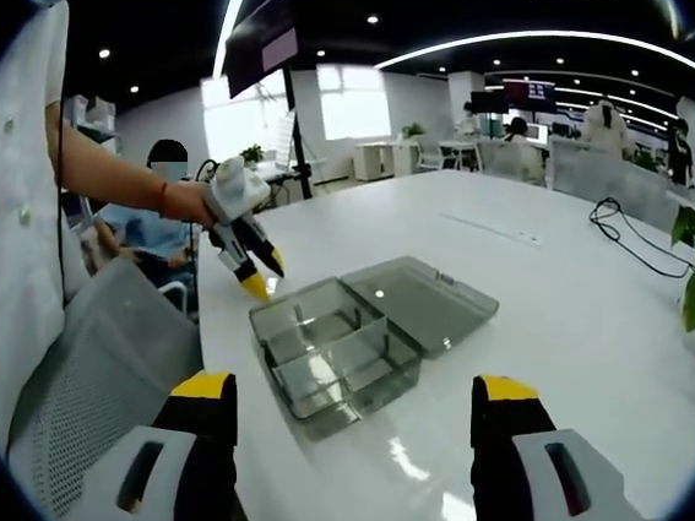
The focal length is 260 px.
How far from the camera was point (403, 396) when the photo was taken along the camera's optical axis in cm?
20.5

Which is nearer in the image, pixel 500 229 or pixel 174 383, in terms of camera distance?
pixel 174 383

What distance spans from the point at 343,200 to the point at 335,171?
15.394ft

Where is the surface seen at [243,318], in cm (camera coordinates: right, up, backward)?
(-14.8, -8.1, -34.0)

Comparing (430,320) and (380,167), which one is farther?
(380,167)

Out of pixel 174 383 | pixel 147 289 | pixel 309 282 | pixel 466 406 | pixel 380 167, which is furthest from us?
pixel 380 167

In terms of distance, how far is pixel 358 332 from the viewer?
0.220 meters

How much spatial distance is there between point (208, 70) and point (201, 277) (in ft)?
17.612

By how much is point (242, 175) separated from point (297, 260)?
0.726 feet

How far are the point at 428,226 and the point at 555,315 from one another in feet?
1.144

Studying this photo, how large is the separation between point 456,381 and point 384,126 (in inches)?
238.65

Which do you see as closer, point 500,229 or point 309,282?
point 309,282

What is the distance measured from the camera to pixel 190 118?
12.240 ft

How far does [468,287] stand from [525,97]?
278.2cm

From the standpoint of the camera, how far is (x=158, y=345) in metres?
0.240

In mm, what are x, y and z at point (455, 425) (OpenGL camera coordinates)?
(87, -135, -167)

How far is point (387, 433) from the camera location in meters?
0.174

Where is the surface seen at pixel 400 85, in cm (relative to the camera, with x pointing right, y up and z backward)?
(122.1, 418.8, -507.2)

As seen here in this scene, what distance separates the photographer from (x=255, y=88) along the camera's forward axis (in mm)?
4008

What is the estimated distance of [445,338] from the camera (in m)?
0.226

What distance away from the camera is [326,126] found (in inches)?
190.64

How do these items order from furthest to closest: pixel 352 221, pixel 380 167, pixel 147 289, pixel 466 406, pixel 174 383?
1. pixel 380 167
2. pixel 352 221
3. pixel 147 289
4. pixel 174 383
5. pixel 466 406

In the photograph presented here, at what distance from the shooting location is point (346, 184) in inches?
188.34
